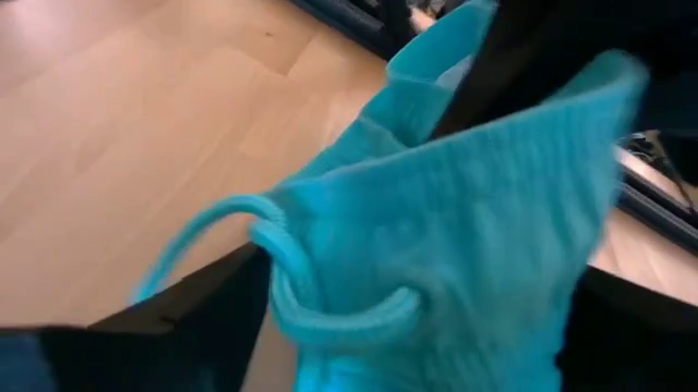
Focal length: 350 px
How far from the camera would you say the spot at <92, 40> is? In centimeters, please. 19.3 centimeters, roughly.
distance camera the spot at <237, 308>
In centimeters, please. I'd estimate 7.8 centimeters.
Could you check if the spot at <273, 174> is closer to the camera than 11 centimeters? Nope
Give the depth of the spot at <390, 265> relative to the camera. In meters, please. It's 0.085 meters away.
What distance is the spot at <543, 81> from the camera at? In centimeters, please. About 9.3 centimeters.
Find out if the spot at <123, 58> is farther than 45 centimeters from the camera Nope
